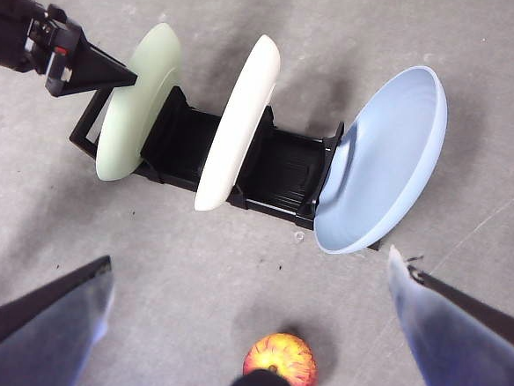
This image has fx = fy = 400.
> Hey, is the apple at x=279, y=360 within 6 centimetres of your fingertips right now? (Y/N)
Y
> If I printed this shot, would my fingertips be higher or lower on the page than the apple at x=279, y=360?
higher
